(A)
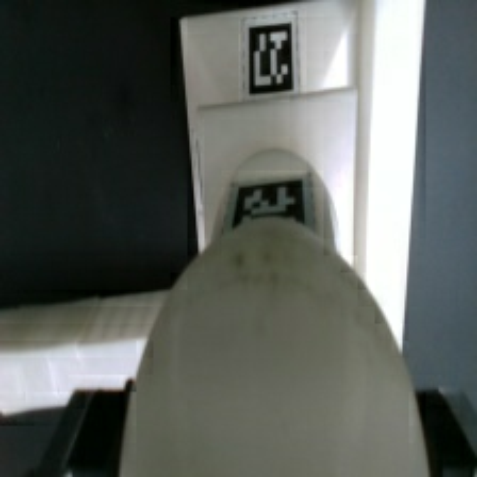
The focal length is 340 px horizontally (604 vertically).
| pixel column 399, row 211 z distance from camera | 0.160m |
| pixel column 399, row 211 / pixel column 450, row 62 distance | 0.056m |
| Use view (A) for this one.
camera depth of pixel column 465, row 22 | 0.168m |
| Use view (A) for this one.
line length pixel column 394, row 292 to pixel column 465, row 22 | 0.084m |
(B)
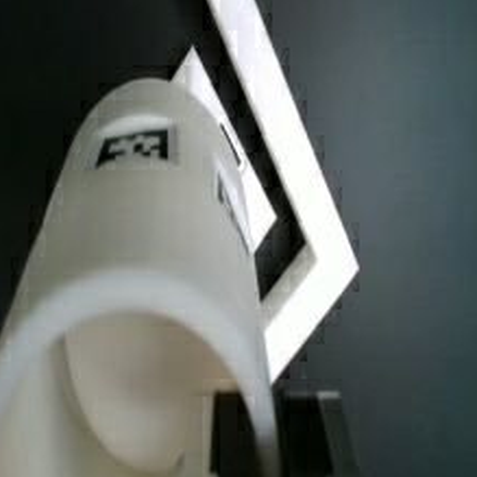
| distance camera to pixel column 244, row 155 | 0.238m |
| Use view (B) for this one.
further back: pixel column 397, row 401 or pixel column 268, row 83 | pixel column 397, row 401 |
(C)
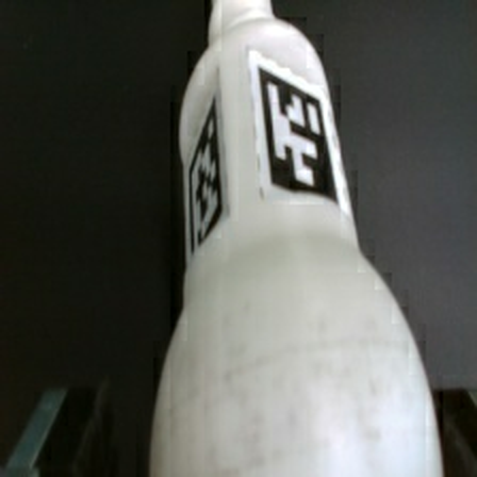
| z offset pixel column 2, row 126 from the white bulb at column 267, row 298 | 0.075m |
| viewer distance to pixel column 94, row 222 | 0.123m |
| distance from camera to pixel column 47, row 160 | 0.128m |
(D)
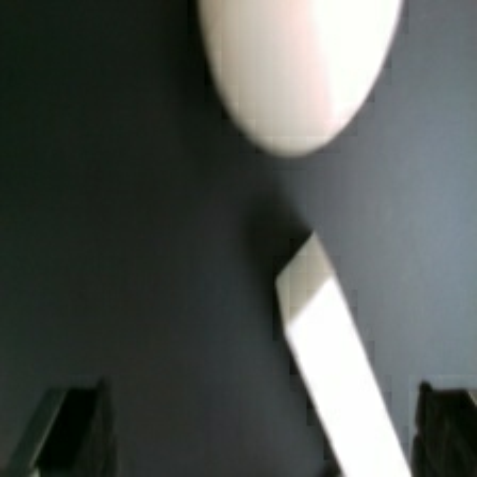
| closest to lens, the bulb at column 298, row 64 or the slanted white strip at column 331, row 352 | the bulb |
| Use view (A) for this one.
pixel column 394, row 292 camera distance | 0.169m |
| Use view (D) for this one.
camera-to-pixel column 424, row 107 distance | 0.142m |
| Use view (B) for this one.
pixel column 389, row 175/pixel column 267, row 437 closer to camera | pixel column 267, row 437 |
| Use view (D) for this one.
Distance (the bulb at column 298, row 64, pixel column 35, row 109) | 0.112m |
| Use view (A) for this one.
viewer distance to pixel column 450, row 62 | 0.173m |
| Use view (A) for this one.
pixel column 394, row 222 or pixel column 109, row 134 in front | pixel column 394, row 222 |
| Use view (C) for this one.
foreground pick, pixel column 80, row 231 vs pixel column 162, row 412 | pixel column 162, row 412 |
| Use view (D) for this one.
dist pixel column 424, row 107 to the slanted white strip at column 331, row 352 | 0.073m |
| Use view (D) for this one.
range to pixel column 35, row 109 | 0.138m |
